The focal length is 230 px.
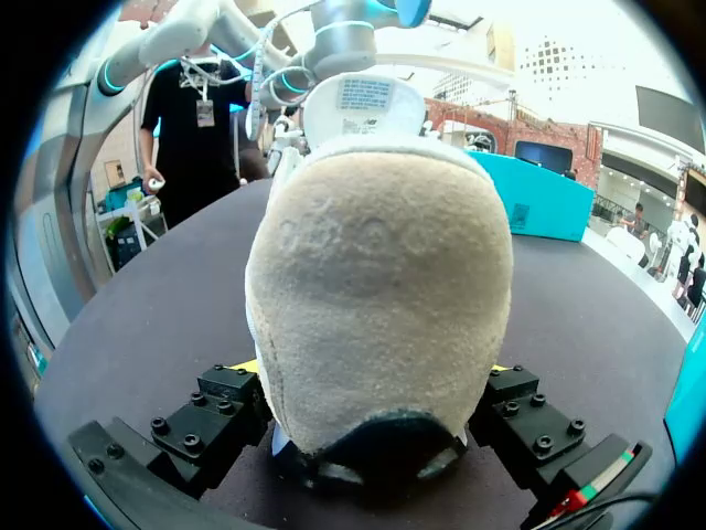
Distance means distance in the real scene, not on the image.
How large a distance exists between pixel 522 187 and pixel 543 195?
6.3 centimetres

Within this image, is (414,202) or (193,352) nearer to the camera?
(414,202)

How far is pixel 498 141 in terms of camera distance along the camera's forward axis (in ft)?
15.614

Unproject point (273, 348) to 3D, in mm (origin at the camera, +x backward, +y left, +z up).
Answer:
(-53, 24, -19)

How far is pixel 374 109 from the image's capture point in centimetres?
12.1

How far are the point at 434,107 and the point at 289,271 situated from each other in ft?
23.913

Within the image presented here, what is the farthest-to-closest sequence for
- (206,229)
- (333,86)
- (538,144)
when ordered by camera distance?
(538,144), (206,229), (333,86)

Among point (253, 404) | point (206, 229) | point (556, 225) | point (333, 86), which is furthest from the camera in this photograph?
point (556, 225)

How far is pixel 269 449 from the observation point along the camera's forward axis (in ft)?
0.269

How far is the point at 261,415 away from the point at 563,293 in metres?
0.317

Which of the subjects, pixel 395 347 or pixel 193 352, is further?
pixel 193 352

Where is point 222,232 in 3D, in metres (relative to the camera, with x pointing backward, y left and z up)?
(-0.322, 0.241, 0.064)

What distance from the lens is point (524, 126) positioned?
404.8 cm

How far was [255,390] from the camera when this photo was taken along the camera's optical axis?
7.4cm

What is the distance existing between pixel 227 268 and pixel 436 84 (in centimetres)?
749.9

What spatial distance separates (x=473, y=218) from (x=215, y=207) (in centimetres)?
59.9

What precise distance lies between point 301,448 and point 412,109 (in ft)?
0.582

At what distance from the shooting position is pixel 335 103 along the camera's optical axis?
0.111 metres

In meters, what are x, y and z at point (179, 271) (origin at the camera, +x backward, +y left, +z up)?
(-0.216, 0.234, 0.000)

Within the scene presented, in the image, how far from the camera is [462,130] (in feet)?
16.786

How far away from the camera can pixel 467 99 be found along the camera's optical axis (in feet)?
15.299

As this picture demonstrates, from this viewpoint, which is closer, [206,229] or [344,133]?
[344,133]

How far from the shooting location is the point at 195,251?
0.262 metres
